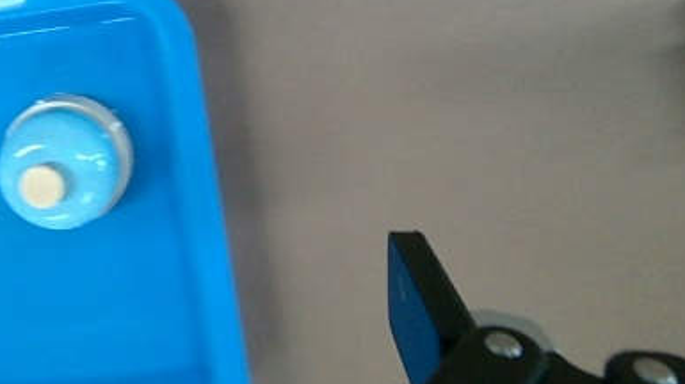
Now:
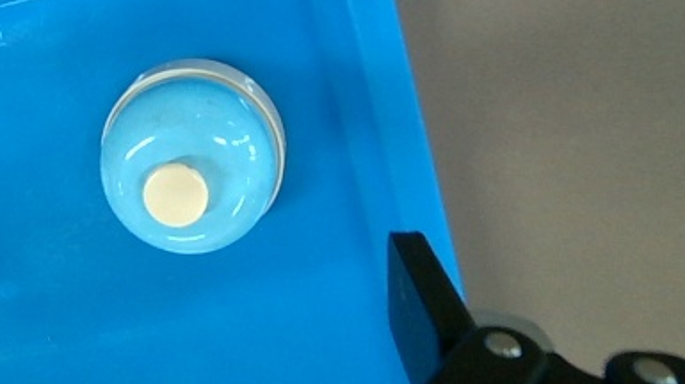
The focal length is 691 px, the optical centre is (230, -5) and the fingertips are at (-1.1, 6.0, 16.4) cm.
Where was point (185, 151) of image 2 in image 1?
[52, 158]
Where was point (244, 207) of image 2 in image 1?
[92, 201]
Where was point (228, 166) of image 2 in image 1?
[80, 172]
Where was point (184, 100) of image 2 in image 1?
[57, 124]
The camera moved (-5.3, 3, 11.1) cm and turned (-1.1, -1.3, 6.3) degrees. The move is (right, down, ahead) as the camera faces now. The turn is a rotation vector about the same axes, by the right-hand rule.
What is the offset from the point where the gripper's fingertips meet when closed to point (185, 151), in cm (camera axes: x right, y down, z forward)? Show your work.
Match in image 1: (52, 158)
Lens distortion: small
Without the rotation = (52, 158) rotated by (1.1, 1.3, -6.3) degrees = (87, 161)
Parallax in x = 87 − 185 = -98 px
Pixels from centre = 87 − 230 = -143 px
Depth = (focal length × move right − pixels from centre × move ahead) / parallax = (691 × (-5.3) − (-143) × 11.1) / (-98) = (-3662.3 − (-1587.3)) / (-98) = -2075 / (-98) = 21.2 cm
Right of the camera = (x − centre x) × depth / focal length = (185 − 230) × 21.2 / 691 = -1.4 cm
Down from the camera = (y − centre y) × depth / focal length = (151 − (-5)) × 21.2 / 691 = 4.8 cm
Offset = (right, down, depth) − fingertips = (-1.4, 4.8, 21.2) − (-1.1, 6.0, 16.4) = (-0.3, -1.2, 4.8) cm
Between the fingers? no
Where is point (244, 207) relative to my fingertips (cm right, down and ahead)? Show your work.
Match in image 1: (92, 201)
Lens distortion: small
Without the rotation = (92, 201) rotated by (1.1, 1.3, -6.3) degrees = (131, 199)
Parallax in x = 131 − 244 = -113 px
Pixels from centre = 131 − 230 = -99 px
Depth = (focal length × move right − pixels from centre × move ahead) / parallax = (691 × (-5.3) − (-99) × 11.1) / (-113) = (-3662.3 − (-1098.9)) / (-113) = -2563.4 / (-113) = 22.7 cm
Right of the camera = (x − centre x) × depth / focal length = (244 − 230) × 22.7 / 691 = 0.5 cm
Down from the camera = (y − centre y) × depth / focal length = (207 − (-5)) × 22.7 / 691 = 7.0 cm
Offset = (right, down, depth) − fingertips = (0.5, 7.0, 22.7) − (-1.1, 6.0, 16.4) = (1.6, 1.0, 6.3) cm
Between the fingers? no
